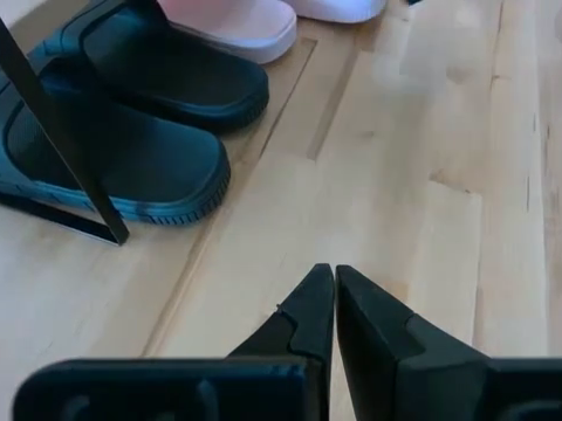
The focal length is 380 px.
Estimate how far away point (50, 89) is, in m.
0.28
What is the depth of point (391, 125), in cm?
32.6
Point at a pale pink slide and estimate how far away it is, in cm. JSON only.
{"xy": [245, 27], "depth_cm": 34.7}
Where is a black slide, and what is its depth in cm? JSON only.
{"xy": [198, 87], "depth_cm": 29.7}
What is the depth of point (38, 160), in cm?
24.3
